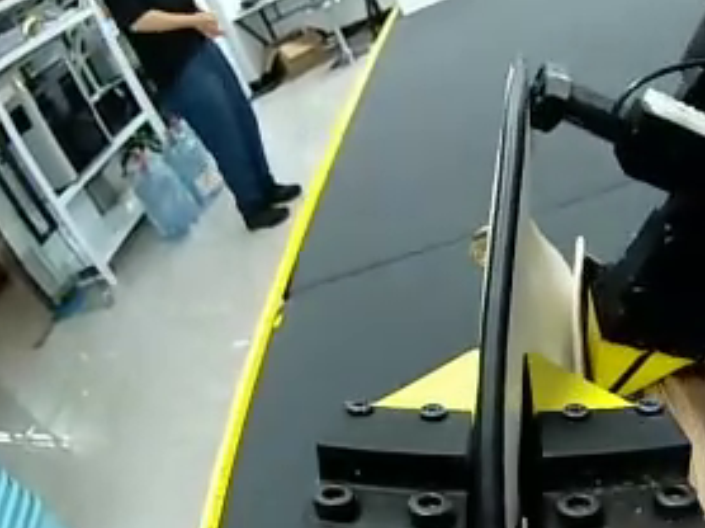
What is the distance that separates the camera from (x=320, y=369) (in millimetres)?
476

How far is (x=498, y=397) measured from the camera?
89 mm

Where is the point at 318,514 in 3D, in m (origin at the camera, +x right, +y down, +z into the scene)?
(-0.008, 0.041, 0.082)

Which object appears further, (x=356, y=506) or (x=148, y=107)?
(x=148, y=107)

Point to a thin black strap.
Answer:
(503, 222)

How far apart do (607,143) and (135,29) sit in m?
2.265

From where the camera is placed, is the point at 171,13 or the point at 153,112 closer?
the point at 171,13

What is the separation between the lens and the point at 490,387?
89 mm

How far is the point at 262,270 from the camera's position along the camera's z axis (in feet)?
8.493

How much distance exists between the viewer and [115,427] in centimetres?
217.5

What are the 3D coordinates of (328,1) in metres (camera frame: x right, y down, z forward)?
(-0.367, -2.725, 5.235)

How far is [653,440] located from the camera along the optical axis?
0.078 meters

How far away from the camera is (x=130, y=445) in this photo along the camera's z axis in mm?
2032

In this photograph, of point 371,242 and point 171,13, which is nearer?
point 371,242

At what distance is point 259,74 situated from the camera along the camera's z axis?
18.169ft

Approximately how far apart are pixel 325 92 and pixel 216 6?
1.773 meters

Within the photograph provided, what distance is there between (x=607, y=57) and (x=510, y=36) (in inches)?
11.02

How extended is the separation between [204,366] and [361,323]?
1870mm
